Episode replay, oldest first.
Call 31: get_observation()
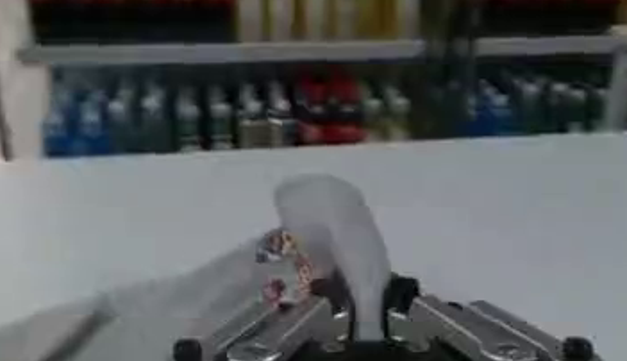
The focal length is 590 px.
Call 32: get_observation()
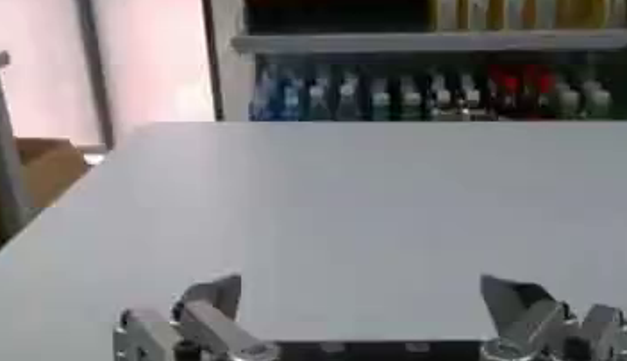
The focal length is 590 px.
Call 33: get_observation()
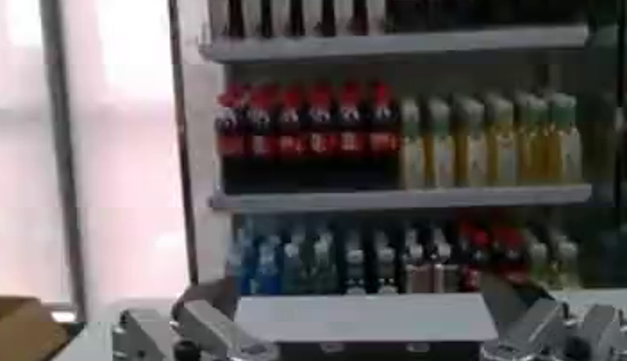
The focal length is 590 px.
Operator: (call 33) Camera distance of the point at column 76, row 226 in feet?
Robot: approximately 6.9 feet
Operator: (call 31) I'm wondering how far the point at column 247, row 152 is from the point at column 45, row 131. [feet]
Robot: approximately 2.9 feet
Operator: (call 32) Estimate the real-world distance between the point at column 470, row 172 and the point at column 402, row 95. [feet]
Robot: approximately 3.0 feet
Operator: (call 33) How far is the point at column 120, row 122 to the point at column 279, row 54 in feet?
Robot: approximately 3.0 feet
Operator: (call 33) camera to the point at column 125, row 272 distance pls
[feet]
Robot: approximately 7.1 feet
